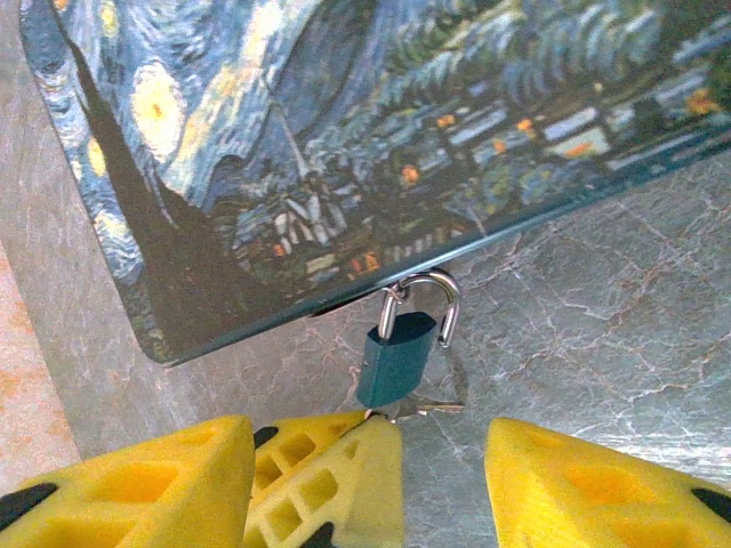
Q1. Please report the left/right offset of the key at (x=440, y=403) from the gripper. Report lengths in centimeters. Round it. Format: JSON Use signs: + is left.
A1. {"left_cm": -3}

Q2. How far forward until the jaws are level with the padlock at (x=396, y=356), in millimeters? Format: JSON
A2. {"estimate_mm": 35}

